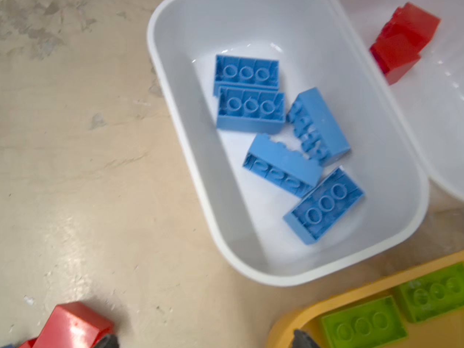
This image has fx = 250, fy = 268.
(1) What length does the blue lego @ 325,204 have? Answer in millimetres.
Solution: Around 68 millimetres, longest side.
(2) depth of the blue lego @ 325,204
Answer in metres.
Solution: Depth: 0.218 metres.
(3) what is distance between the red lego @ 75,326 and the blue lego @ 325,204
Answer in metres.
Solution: Roughly 0.220 metres in a straight line.
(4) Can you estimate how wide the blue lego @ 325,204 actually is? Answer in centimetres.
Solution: Approximately 3.2 centimetres.
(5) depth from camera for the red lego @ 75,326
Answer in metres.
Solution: 0.181 metres.
